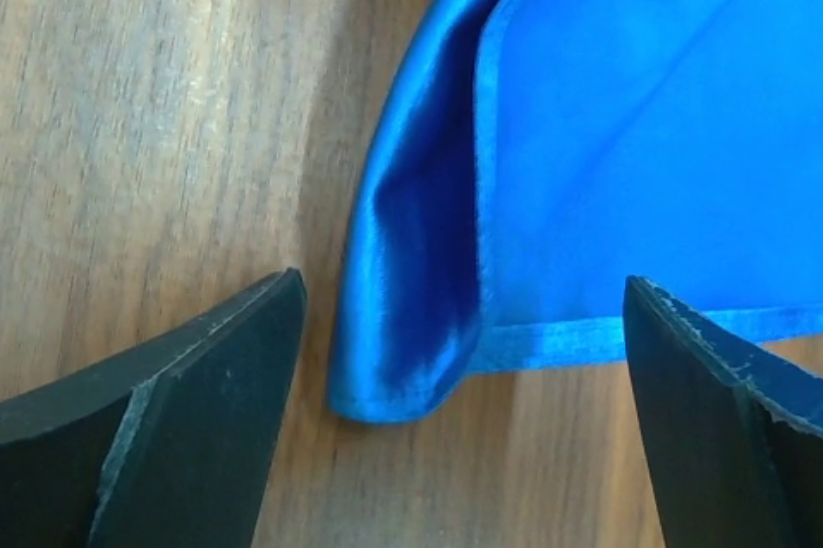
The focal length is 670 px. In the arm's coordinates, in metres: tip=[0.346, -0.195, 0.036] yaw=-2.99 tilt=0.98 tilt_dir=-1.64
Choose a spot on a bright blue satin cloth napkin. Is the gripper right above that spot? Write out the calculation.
Bright blue satin cloth napkin: at (700, 69)
Where the gripper would land: (447, 289)
Error right in the picture ≈ 0.080 m
Error up in the picture ≈ 0.064 m
Picture right, in the arm's axes = (cos(yaw), sin(yaw)) = (cos(-2.99), sin(-2.99)) = (-0.989, -0.151)
Picture up, in the arm's axes = (-sin(yaw), cos(yaw)) = (0.151, -0.989)
Move = error right · picture right + error up · picture up = 0.080 · (-0.989, -0.151) + 0.064 · (0.151, -0.989) = (-0.069, -0.075) m
New position = tip + move = (0.346, -0.195) + (-0.069, -0.075) = (0.277, -0.270) m
Length of the move = √((-0.069)² + (-0.075)²) = 0.102 m
Lined up (within 0.02 m)? 0.102 ≥ 0.02, so no
